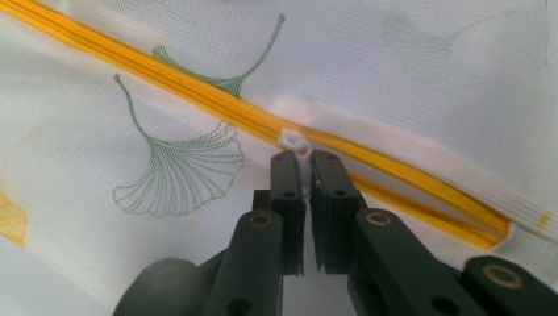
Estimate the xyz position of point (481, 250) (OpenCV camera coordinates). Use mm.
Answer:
(73, 33, 102)

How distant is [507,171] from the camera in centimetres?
12.2

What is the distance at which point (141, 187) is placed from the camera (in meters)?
0.15

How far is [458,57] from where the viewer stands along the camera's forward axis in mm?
128

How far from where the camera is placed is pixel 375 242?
0.06 metres

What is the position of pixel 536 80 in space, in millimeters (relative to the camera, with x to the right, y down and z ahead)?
(111, -33, 122)

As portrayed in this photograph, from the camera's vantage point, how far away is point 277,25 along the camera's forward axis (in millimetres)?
144

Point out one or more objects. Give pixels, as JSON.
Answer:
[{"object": "zipper band", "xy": [163, 79]}]

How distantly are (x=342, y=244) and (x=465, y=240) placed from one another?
2.29 inches

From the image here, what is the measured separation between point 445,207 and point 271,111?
3.26 inches

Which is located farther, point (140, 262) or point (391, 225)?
point (140, 262)

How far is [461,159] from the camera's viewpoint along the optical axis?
0.411 ft

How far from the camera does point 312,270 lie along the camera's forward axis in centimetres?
10.6

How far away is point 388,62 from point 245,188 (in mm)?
90

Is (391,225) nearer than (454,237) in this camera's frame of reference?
Yes

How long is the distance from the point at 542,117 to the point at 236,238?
13.9 centimetres

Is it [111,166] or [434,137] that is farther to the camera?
[111,166]

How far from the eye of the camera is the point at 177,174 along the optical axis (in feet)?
0.49
